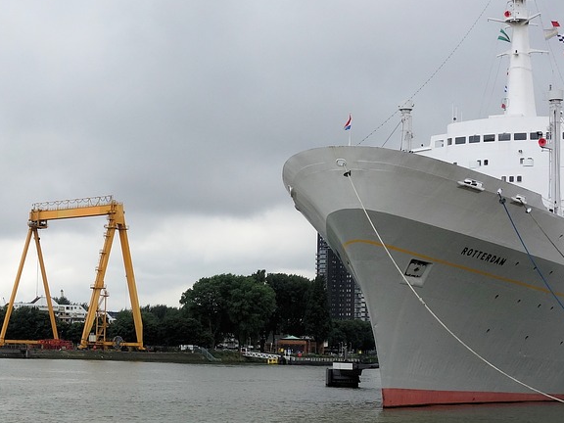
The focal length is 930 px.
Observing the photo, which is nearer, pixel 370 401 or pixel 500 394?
pixel 500 394

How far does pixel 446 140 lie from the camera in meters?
41.4

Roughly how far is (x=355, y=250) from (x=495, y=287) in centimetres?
459

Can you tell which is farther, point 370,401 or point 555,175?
point 370,401

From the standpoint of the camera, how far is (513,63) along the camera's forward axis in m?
42.5

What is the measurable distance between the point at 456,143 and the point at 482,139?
108 cm

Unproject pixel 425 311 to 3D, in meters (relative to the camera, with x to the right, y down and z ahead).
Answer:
(4.56, 3.22, 30.03)

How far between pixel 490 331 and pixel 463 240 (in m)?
4.00

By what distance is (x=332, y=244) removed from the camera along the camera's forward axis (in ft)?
114

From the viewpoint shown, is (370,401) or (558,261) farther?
(370,401)

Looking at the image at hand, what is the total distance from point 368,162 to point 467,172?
2.91 m

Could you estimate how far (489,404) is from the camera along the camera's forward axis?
33.2m

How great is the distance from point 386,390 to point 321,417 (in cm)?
300

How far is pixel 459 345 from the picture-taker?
31.1 metres

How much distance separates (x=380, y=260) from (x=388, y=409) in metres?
6.21

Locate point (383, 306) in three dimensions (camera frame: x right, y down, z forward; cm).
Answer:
(328, 312, 3052)

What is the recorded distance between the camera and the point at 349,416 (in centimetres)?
3429

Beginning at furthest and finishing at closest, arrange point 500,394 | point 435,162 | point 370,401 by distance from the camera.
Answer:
1. point 370,401
2. point 500,394
3. point 435,162

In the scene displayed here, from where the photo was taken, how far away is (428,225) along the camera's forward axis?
2866 centimetres

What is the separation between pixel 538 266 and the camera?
30.8m

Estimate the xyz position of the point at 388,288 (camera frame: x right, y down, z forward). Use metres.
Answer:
(3.38, 2.47, 30.02)

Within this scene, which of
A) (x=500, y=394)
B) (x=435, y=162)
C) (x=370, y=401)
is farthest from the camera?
(x=370, y=401)

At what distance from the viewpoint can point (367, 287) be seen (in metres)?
30.8
